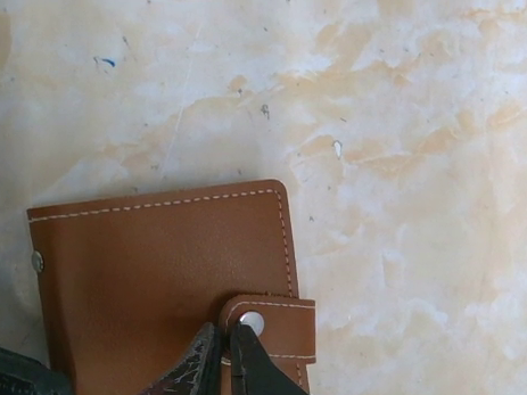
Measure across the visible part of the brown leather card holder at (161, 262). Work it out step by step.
Real span ≈ 7.9 cm
Edge pixels: (43, 318), (296, 280)
Span in pixels = √((296 − 43)² + (318 − 280)²) = 256 px
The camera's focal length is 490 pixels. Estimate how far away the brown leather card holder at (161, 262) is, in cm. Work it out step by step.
Distance = focal length × real span ÷ span in pixels = 490 × 7.9 ÷ 256 = 15.1 cm
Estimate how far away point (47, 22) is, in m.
0.149
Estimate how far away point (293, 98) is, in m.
0.173
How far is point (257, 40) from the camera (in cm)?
16.8
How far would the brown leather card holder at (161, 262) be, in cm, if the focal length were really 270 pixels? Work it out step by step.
Distance = focal length × real span ÷ span in pixels = 270 × 7.9 ÷ 256 = 8.3 cm
